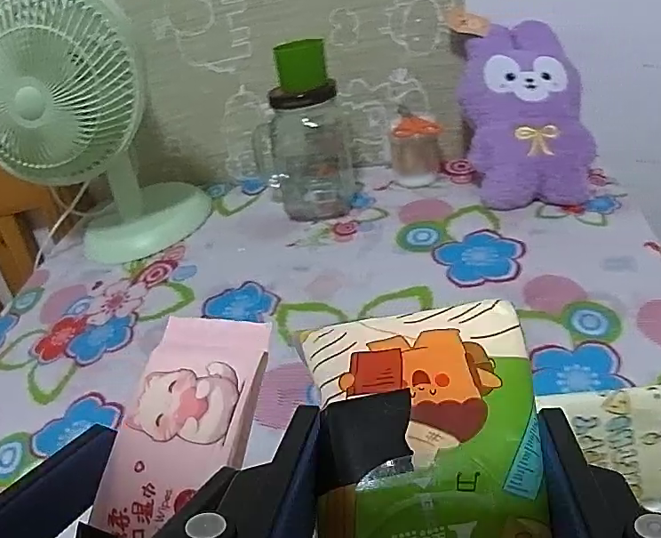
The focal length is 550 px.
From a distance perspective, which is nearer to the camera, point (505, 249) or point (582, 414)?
point (582, 414)

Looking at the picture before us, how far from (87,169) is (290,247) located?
23.4cm

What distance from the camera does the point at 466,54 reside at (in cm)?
57.8

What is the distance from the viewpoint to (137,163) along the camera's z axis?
2.428ft

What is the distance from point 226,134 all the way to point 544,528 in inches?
26.83

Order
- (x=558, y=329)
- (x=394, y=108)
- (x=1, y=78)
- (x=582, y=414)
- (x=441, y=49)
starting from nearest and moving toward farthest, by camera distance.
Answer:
(x=582, y=414), (x=558, y=329), (x=1, y=78), (x=441, y=49), (x=394, y=108)

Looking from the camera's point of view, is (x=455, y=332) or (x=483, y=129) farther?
(x=483, y=129)

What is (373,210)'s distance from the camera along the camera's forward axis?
1.947ft

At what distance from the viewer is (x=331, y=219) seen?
59.1 cm

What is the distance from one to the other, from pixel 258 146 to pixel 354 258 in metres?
0.273

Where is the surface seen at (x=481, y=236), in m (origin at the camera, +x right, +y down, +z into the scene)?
(0.143, -0.031, 0.510)

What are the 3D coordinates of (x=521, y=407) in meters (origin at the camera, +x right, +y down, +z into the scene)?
(0.038, 0.028, 0.103)

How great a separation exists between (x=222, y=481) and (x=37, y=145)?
0.501 m

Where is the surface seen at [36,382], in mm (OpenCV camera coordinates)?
(-272, 98, 441)

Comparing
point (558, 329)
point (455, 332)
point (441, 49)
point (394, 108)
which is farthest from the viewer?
point (394, 108)

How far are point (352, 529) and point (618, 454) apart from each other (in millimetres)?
175

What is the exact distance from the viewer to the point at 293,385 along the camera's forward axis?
1.272 feet

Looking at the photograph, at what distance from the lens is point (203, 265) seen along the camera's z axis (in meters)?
0.556

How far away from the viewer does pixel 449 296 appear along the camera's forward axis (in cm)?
44.0

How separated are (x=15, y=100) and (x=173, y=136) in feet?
0.922

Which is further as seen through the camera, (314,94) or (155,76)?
(155,76)

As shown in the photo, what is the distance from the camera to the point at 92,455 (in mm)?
140

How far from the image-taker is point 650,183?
658 millimetres
